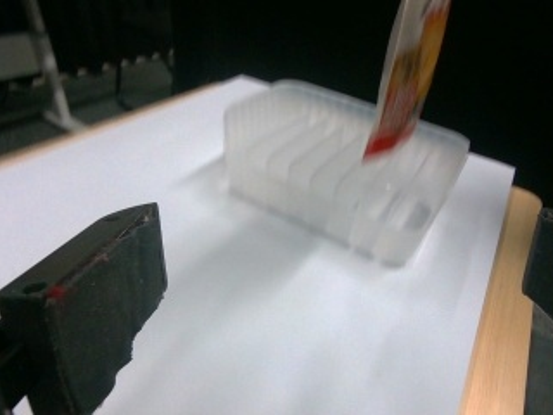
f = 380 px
(1) The pouch @ column 406, row 78 and the plastic rack @ column 341, row 173: how much farther off is the second one?
A: 670 millimeters B: 325 millimeters C: 158 millimeters D: 77 millimeters
Solution: C
(2) Looking at this photo, what's the depth of point column 391, row 358?
A: 193 millimeters B: 274 millimeters
Solution: B
(3) Any idea how far point column 69, row 82 is from the pouch @ column 406, row 78?
A: 2469 millimeters B: 4583 millimeters C: 8506 millimeters
Solution: A
(4) Compute the depth of point column 444, row 353 in camera coordinates.
A: 594 millimeters B: 279 millimeters
Solution: B
(5) Does point column 11, row 118 or point column 244, row 230 sit farther from the camera?
A: point column 244, row 230 B: point column 11, row 118
Solution: B
(6) farther from camera: point column 69, row 82 or point column 273, row 196?
A: point column 69, row 82 B: point column 273, row 196
Solution: A
